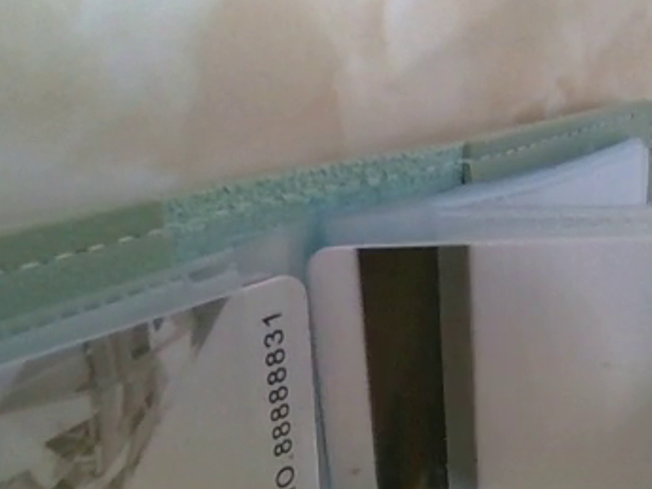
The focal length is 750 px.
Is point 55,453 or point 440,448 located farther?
point 440,448

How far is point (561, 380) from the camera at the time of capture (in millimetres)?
86

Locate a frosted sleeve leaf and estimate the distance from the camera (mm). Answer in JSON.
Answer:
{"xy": [615, 398], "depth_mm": 85}

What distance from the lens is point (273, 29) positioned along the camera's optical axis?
8.4cm

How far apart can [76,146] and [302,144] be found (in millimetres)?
26

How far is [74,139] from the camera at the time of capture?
7.2cm

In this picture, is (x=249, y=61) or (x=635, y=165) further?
(x=635, y=165)

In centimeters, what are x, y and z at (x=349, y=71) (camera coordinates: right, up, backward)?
(0.3, 2.1, -9.2)

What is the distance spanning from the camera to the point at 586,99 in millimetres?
126

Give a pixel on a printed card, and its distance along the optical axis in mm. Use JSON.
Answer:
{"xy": [103, 436], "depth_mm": 72}

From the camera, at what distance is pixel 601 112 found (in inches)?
5.11

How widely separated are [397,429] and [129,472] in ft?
0.105

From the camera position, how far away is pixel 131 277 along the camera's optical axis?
3.04 inches

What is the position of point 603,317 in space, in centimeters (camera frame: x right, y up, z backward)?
(3.2, -0.8, -8.2)

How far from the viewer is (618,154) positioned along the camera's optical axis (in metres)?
0.130

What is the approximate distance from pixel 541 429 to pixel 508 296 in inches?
0.70

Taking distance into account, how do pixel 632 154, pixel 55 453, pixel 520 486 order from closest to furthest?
1. pixel 55 453
2. pixel 520 486
3. pixel 632 154

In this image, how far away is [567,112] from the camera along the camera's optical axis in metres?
0.123
